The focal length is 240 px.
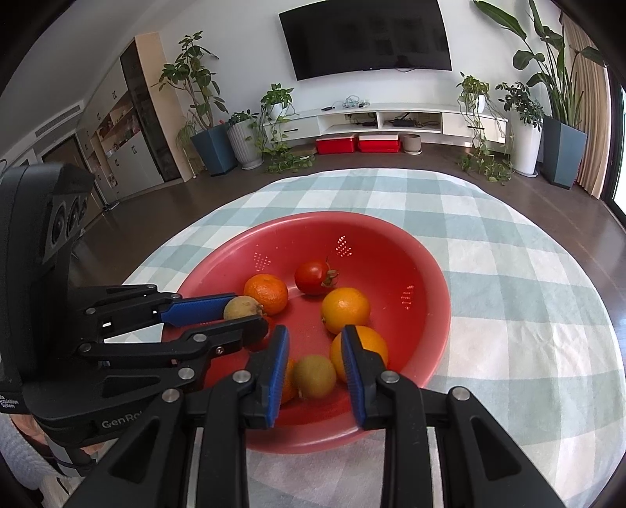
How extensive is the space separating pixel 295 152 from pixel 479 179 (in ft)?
5.177

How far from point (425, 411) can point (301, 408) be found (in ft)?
0.311

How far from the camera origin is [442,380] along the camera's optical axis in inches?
5.42

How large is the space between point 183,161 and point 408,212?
311.8cm

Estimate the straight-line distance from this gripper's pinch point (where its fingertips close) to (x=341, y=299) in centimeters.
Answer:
4.7

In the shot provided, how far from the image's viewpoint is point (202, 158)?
2.195 meters

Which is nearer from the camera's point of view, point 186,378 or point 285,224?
point 186,378

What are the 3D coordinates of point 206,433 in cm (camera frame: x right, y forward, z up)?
(-3.0, 5.0, -4.4)

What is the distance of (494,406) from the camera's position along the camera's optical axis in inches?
4.32

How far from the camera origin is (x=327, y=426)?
3.40 inches

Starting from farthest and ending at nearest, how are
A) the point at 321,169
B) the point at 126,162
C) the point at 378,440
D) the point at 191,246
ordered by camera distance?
the point at 126,162, the point at 321,169, the point at 191,246, the point at 378,440

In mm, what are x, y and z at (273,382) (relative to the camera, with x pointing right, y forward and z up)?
(-14, 77, -39)

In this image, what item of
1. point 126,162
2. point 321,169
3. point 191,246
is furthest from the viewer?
point 126,162

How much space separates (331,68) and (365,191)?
1943 millimetres

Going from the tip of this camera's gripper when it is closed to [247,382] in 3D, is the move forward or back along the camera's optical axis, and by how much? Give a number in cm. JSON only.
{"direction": "back", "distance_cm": 5.5}

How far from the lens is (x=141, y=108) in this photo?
1933mm

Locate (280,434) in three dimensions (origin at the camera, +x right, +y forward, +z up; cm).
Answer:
(-1.5, 8.6, -7.0)

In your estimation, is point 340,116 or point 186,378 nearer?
point 186,378

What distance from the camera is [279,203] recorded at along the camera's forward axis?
37.4 cm

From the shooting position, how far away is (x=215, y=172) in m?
2.298

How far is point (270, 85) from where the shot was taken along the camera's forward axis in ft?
5.409

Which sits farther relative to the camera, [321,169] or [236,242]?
[321,169]

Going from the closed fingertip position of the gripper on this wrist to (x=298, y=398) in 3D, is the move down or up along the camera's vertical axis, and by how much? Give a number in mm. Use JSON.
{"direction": "down", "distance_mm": 47}

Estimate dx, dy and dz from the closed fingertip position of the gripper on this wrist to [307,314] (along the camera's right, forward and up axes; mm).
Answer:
(-7, 77, -1)

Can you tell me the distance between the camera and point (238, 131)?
188.7 centimetres

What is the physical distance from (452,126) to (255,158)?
1.779m

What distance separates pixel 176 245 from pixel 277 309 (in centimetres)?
26.1
